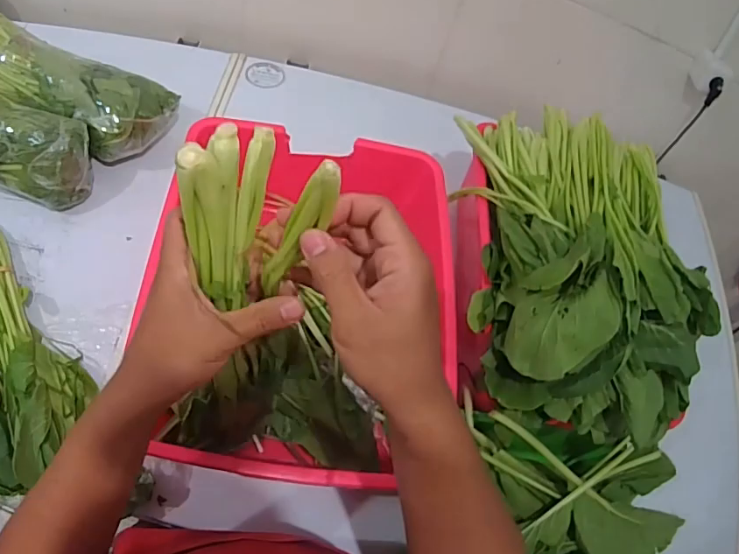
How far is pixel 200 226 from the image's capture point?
1.088ft

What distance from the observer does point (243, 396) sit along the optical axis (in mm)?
462

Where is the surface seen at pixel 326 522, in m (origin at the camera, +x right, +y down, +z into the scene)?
(-0.037, 0.300, 0.613)

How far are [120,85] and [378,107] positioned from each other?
49.6 centimetres

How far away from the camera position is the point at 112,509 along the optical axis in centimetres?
35.2

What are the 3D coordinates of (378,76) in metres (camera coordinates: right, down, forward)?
(0.030, -0.408, 1.065)

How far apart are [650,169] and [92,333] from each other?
868mm

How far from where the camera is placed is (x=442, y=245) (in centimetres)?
66.7

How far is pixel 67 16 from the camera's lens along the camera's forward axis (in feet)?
3.181

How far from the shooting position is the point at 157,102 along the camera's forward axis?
738 millimetres

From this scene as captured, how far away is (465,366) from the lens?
0.695 m

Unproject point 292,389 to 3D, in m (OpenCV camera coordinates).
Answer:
(-0.084, 0.130, 0.608)

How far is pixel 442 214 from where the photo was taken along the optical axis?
2.252 feet

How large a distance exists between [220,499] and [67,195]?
47.8cm

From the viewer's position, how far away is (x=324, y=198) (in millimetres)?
304

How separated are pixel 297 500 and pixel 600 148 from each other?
620mm
